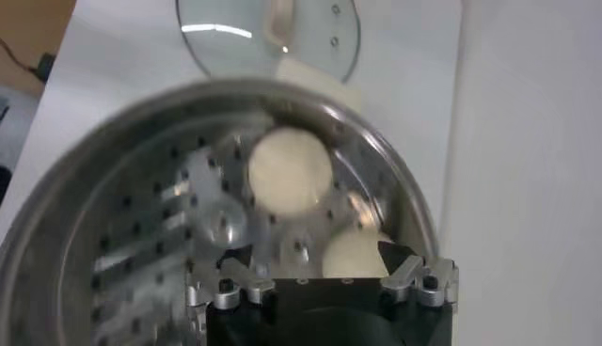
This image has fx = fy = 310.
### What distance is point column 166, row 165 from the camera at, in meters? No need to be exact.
roughly 0.27 m

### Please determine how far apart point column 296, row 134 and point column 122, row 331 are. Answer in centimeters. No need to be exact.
roughly 21 cm

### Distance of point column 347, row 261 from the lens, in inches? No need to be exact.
roughly 11 in

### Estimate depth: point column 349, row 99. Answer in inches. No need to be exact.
roughly 10 in

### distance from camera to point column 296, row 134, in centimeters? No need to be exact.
roughly 28 cm

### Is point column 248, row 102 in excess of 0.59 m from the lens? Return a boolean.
false

